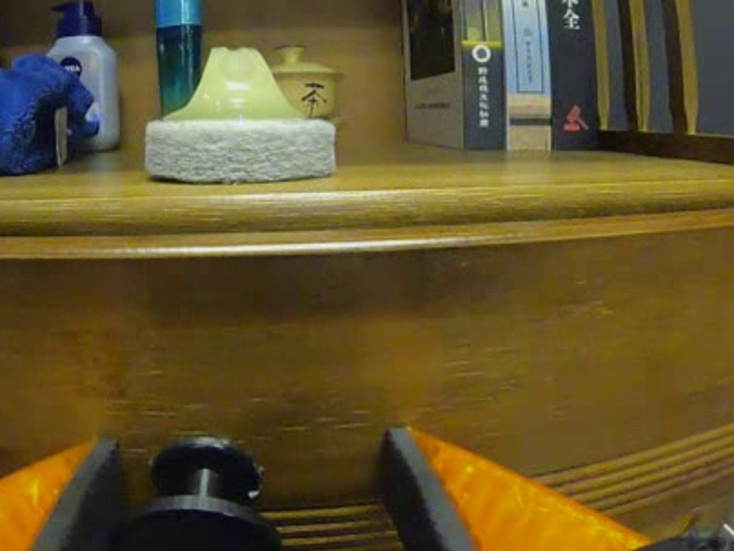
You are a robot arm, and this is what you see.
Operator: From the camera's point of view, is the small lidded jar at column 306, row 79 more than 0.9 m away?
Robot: Nope
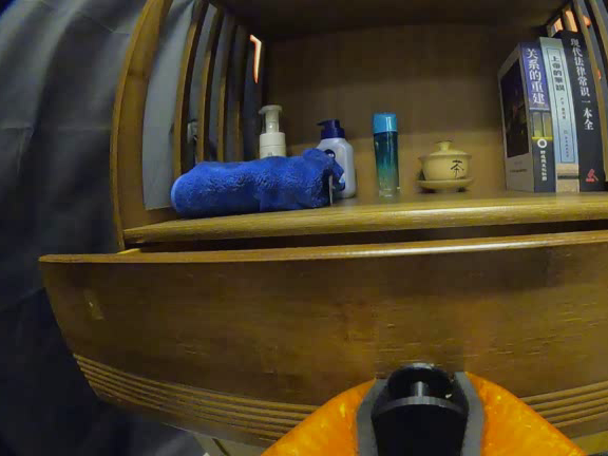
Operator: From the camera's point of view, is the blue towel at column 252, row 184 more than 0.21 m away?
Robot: Yep
